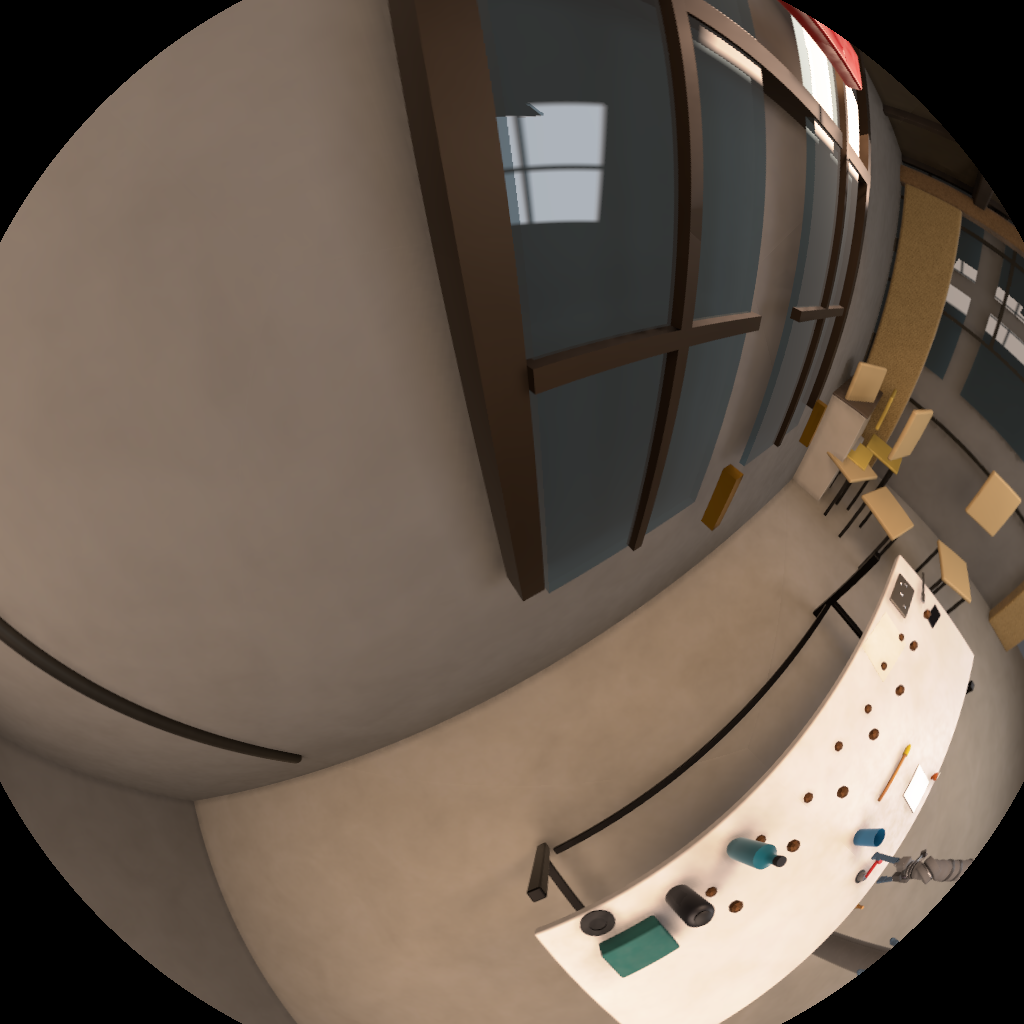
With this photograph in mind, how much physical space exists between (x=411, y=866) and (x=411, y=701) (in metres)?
1.04

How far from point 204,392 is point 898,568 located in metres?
2.42

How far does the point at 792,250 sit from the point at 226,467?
4.670 ft

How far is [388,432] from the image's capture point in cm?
46.7

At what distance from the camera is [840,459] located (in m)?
1.83

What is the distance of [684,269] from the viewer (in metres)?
0.38

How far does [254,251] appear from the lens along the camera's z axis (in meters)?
0.22

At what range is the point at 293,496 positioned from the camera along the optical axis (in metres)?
0.45

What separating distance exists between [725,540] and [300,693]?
8.096 ft

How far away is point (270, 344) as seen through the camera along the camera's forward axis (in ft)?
0.99

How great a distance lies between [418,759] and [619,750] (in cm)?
101.8

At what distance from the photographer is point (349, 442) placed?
44.4 cm

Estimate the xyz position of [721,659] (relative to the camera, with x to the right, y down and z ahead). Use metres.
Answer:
(1.171, 0.825, 1.587)

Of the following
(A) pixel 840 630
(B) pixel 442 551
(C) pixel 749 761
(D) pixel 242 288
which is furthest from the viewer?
(A) pixel 840 630

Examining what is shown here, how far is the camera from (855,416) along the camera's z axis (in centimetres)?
156.9

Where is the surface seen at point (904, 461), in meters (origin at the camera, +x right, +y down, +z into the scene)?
(3.941, -0.507, 1.854)

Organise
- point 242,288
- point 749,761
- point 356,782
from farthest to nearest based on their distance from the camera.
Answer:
1. point 356,782
2. point 749,761
3. point 242,288

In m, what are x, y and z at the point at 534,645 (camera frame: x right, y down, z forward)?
(0.093, 0.550, 1.366)

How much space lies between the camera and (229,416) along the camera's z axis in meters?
0.32

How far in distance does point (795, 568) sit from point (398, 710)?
8.330 feet

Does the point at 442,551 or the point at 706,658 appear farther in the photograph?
the point at 706,658

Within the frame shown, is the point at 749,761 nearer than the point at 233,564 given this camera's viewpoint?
No

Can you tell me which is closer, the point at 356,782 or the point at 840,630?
the point at 356,782
